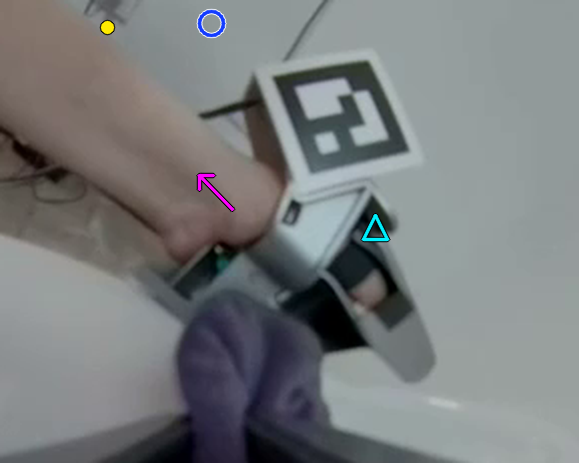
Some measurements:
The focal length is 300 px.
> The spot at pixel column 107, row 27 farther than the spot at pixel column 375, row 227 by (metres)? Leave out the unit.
0.311
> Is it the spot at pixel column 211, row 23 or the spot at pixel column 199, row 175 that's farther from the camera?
spot at pixel column 211, row 23
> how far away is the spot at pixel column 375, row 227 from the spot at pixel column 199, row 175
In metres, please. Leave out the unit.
0.087
